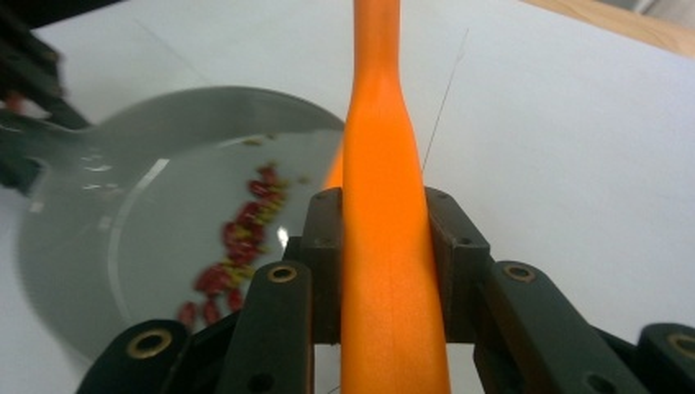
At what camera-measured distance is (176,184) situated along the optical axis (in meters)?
0.227

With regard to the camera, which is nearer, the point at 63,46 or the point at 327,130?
the point at 327,130

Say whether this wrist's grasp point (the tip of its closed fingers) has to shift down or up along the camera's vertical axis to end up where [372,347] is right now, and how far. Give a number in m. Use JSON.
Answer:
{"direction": "down", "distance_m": 0.024}

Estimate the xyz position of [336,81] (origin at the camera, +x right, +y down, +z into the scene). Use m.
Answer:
(-0.008, -0.092, 0.285)

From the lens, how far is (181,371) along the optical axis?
54 mm

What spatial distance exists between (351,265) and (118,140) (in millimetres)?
232

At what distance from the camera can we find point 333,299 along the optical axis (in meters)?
0.078

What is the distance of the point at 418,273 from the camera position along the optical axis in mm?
80

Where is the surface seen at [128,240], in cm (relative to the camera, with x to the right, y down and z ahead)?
(-12.5, 2.5, 20.4)

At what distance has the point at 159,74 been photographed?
0.296 m

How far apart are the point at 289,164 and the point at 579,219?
0.178 m

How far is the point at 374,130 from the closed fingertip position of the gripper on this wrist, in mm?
27

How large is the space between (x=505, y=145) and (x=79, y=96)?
1.063 ft

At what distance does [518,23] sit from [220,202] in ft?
1.018

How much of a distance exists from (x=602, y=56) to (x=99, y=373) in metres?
0.380

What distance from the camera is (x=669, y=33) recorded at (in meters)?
0.345

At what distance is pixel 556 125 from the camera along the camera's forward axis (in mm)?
250

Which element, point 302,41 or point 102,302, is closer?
point 102,302

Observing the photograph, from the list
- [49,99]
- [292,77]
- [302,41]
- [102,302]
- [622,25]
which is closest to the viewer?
[102,302]

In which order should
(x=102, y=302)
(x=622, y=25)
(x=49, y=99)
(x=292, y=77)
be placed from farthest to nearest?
(x=622, y=25), (x=292, y=77), (x=49, y=99), (x=102, y=302)

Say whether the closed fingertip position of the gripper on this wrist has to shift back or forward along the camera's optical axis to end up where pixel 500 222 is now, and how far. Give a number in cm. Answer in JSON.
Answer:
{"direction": "forward", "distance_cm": 9.2}

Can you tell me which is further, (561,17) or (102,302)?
(561,17)

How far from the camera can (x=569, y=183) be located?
0.219 metres

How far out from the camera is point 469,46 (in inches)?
12.17

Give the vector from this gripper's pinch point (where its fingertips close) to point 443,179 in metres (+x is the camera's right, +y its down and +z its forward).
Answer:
(0.052, -0.017, 0.111)

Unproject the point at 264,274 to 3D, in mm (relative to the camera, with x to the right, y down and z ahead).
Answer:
(-16, 16, 71)

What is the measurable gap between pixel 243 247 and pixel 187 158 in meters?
0.084
